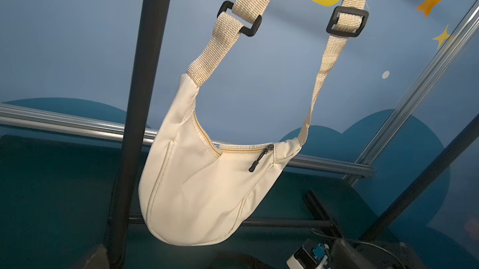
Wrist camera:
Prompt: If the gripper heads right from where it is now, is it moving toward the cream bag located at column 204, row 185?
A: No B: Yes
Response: A: No

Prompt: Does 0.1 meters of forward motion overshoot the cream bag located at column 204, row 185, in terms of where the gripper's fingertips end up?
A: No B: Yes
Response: A: No

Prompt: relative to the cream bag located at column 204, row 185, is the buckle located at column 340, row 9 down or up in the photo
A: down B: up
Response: B: up

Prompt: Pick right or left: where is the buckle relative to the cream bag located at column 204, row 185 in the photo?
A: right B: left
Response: A: right

